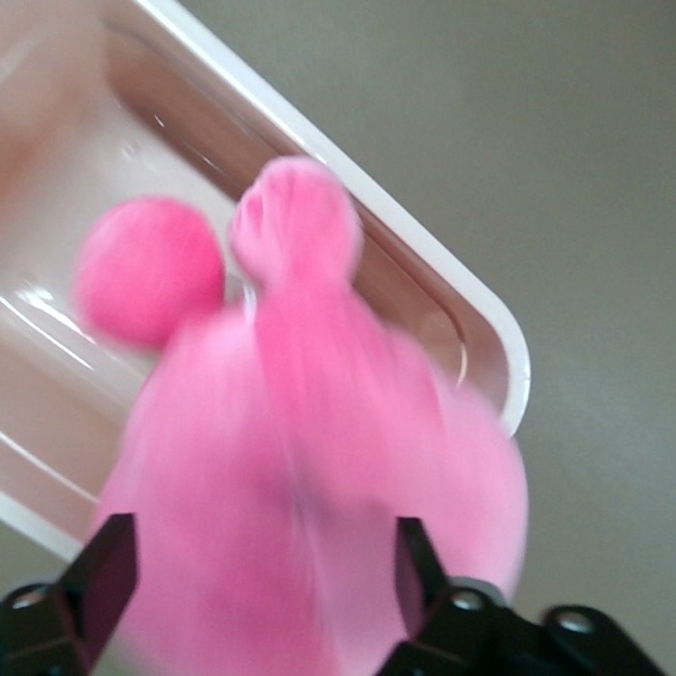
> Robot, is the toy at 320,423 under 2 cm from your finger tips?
no
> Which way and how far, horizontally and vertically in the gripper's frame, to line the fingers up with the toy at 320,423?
right by 1.6 cm, up by 2.7 cm
